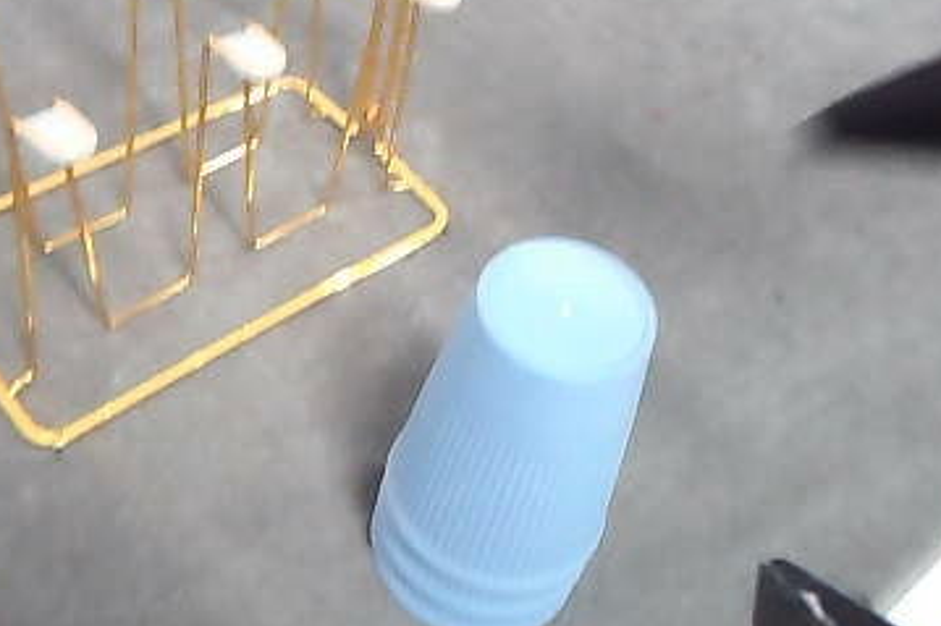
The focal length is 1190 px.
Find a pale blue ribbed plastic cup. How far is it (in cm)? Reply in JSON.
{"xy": [507, 454], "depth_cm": 37.9}
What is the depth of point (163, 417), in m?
0.498
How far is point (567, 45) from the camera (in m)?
0.694
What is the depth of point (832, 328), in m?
0.579
